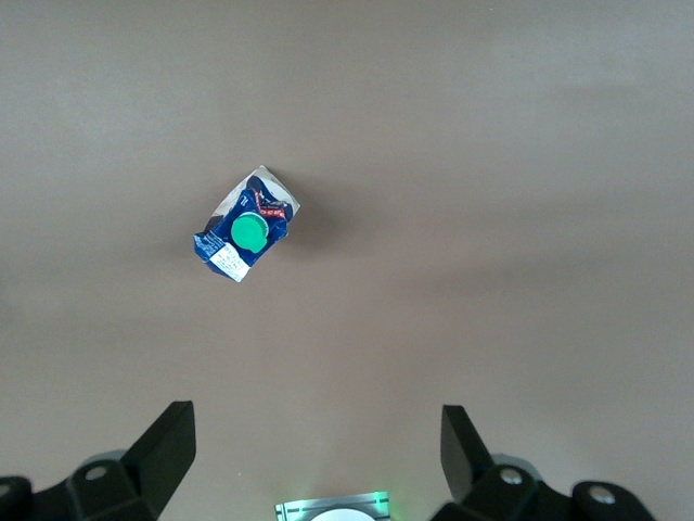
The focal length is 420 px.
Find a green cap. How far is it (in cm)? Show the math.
Position in the image: (249, 228)
Opposite edges: (232, 224), (265, 237)
Size in pixels = sqrt((265 - 232)**2 + (237 - 224)**2) = 35 px
Real size ~ 3.3 cm
Distance = focal length * real size / size in pixels = 420 * 3.3 / 35 = 39.6 cm
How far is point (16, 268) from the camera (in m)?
0.585
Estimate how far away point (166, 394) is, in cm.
64.9
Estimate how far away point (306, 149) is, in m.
0.559
